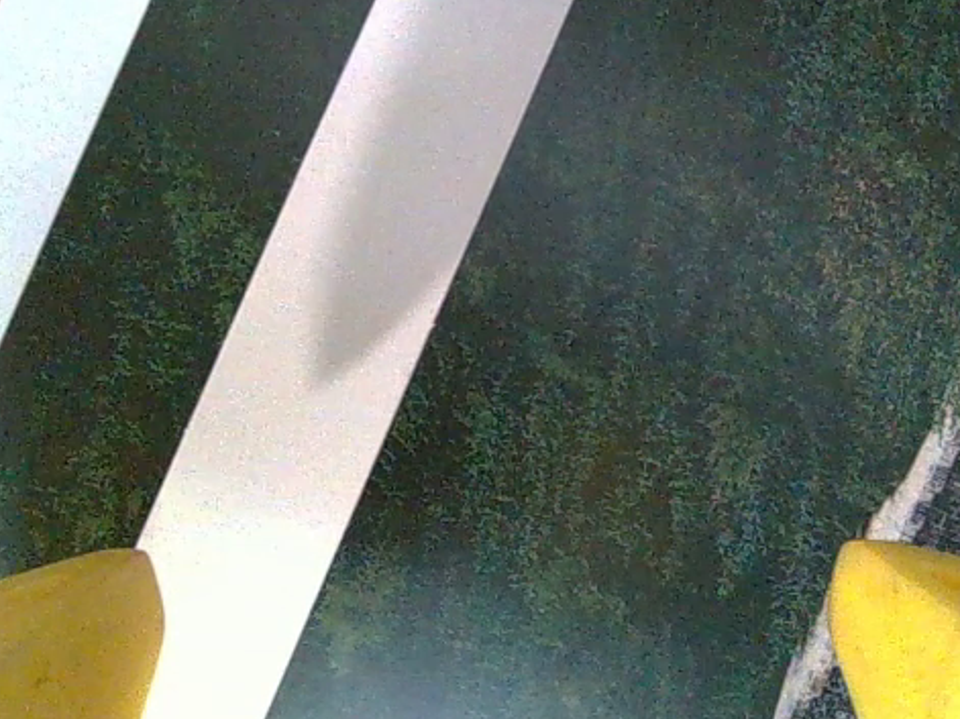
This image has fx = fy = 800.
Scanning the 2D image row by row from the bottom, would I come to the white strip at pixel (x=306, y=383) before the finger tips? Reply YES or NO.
NO

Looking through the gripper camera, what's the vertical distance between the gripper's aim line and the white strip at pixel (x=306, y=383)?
12 millimeters up

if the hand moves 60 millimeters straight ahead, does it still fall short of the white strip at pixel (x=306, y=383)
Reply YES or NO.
NO

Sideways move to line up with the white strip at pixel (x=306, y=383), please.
26 millimeters to the left

